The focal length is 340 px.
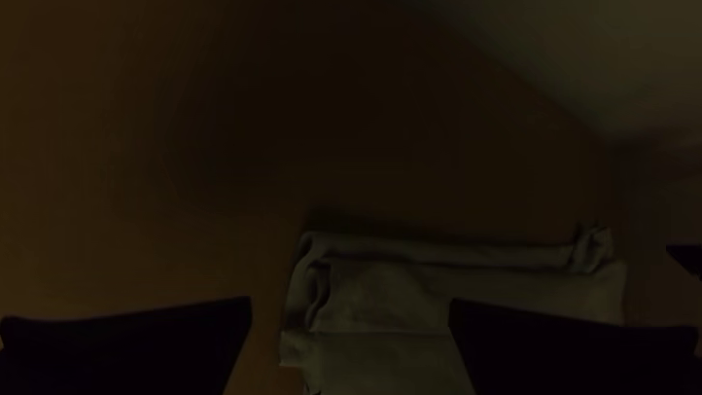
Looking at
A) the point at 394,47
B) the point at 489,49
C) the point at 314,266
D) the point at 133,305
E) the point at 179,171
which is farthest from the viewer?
the point at 489,49

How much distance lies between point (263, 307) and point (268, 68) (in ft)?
0.502

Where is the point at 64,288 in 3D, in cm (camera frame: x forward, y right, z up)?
(12.2, -14.9, -4.4)

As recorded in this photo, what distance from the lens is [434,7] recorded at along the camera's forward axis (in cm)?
33.2

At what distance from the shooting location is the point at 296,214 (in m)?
0.203

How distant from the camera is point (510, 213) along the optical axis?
0.334 meters

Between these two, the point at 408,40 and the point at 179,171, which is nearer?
the point at 179,171

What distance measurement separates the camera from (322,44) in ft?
0.782

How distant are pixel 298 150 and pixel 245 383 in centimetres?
14.7

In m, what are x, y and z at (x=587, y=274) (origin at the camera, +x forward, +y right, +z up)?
(0.432, 0.381, -0.117)

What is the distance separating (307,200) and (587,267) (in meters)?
0.476

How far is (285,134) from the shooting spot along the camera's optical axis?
209 mm

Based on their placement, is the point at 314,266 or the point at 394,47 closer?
the point at 314,266

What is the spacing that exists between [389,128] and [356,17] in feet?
0.350

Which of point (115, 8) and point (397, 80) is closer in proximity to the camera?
point (115, 8)

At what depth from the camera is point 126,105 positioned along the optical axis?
0.156m

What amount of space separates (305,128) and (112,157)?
0.123 metres

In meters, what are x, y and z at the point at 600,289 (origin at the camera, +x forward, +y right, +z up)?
(0.457, 0.442, -0.154)

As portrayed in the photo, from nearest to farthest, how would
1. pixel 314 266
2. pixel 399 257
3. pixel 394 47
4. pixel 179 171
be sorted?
pixel 179 171 < pixel 314 266 < pixel 399 257 < pixel 394 47

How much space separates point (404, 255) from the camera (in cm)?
24.0

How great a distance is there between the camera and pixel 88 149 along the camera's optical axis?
0.141m

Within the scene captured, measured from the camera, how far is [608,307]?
46.3 cm
